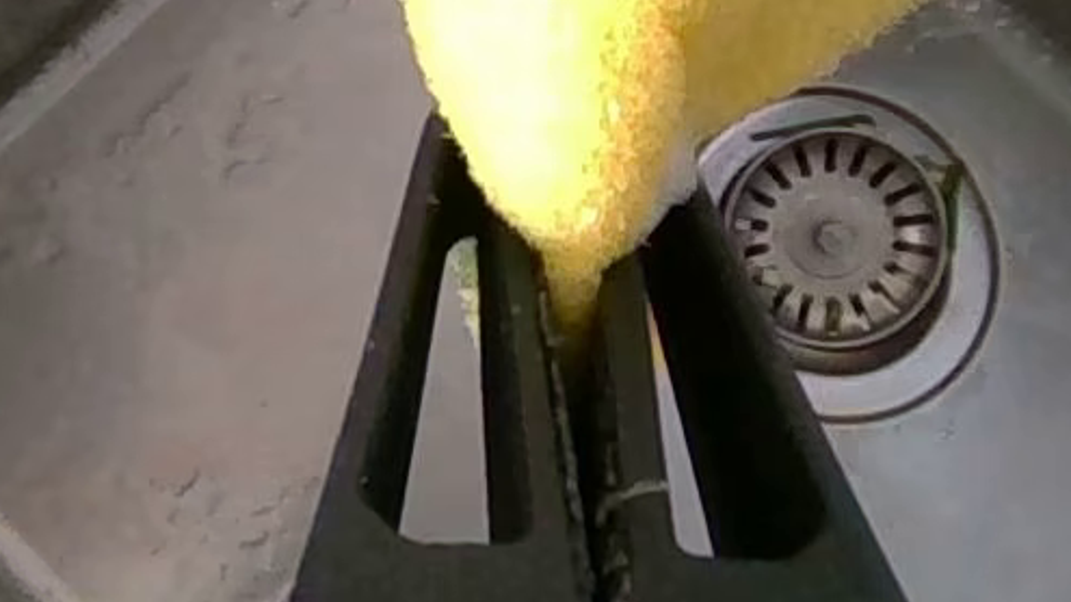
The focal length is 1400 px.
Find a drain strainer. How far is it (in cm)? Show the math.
Position in the image: (836, 211)
Opposite edges: (794, 134), (894, 334)
Size in the image = √((894 - 794)² + (334 - 134)²) = 224 px
Physical size ≈ 8.0 cm
Depth = focal length · physical size / size in the image = 1400 · 8.0 / 224 = 50.0 cm
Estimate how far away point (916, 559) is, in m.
0.47
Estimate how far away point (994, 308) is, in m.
0.50
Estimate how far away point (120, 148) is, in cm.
48.1
